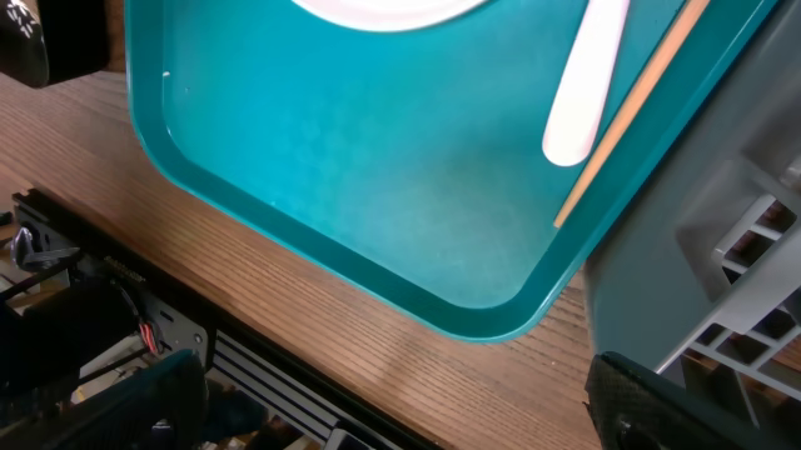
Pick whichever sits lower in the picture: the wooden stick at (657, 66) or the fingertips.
The fingertips are lower in the picture.

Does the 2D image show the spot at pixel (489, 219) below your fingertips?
No.

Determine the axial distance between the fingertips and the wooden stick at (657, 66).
Something like 0.106 m.

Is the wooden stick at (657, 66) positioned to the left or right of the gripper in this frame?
Looks like right.

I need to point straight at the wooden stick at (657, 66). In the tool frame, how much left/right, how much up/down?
It's 0.107 m to the right and 0.061 m up in the gripper's frame.

